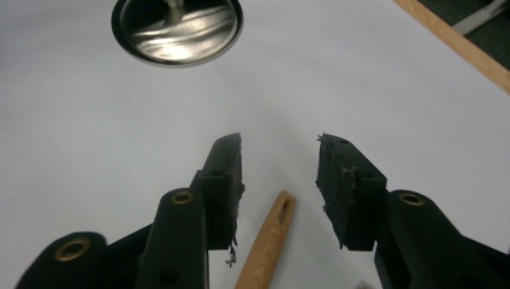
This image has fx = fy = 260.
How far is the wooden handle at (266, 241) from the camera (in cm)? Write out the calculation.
True size ≈ 1.9 cm
Edge pixels: (257, 238), (280, 248)
Apparent size = √((280 - 257)² + (248 - 238)²) = 25 px
Depth = focal length × true size / apparent size = 260 × 1.9 / 25 = 19.8 cm
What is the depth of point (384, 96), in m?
0.278
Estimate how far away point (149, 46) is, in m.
0.278
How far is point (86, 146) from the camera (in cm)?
23.3
